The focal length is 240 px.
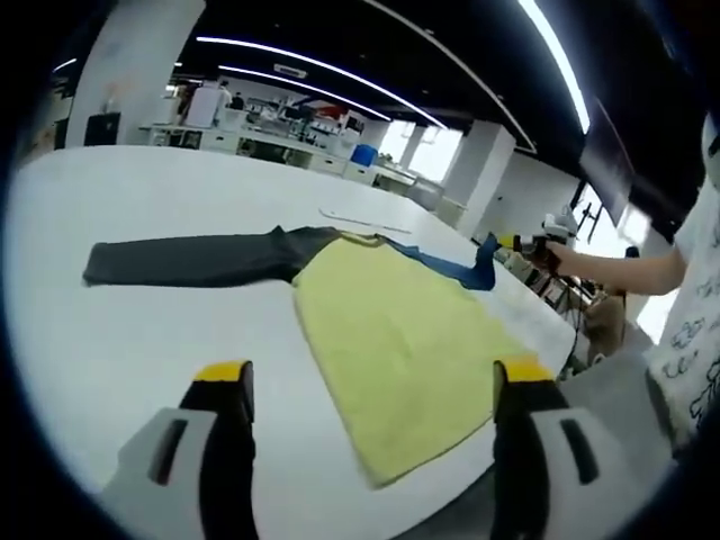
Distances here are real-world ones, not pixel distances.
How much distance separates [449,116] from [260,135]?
4.613 meters

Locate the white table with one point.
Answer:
[135,326]

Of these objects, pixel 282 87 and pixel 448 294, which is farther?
pixel 282 87

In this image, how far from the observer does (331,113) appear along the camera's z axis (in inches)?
228.22

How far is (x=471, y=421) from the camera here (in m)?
0.195

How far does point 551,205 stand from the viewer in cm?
392.7

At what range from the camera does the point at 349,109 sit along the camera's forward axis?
19.752 ft

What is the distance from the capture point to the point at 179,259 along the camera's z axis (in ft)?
0.745

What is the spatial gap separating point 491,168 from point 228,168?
188.46 inches

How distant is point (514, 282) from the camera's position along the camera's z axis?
29.44 inches

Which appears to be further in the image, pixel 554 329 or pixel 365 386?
pixel 554 329

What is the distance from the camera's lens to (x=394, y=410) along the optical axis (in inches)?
7.39

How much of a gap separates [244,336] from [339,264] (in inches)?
8.11

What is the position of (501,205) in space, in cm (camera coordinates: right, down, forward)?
(308.6, -137.9, 491.2)

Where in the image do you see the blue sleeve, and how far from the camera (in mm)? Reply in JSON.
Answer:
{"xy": [456, 268], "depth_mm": 602}

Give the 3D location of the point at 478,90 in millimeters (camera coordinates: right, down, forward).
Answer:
(1920, -3086, 3072)

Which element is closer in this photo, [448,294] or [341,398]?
[341,398]

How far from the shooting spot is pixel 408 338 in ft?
0.943

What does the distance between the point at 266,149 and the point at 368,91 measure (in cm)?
417.9
